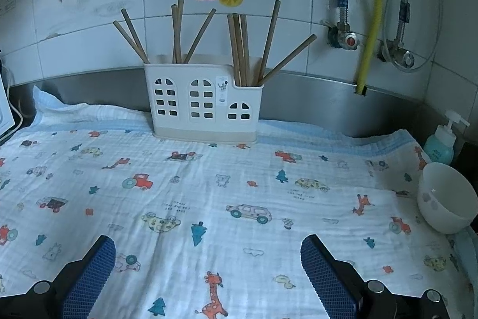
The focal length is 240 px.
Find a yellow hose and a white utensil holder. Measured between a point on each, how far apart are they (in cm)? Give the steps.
Yellow hose: at (370, 47), depth ≈ 34.3 cm
White utensil holder: at (197, 102), depth ≈ 37.9 cm
Difference in the image plane ≈ 36.2 cm
Depth difference = 37.9 - 34.3 = 3.6 cm
Total distance = √(difference in the image plane² + depth difference²) = √(36.2² + 3.6²) = 36.4 cm
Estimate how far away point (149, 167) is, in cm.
36.6
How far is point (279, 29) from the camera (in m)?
0.385
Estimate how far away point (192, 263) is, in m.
0.233
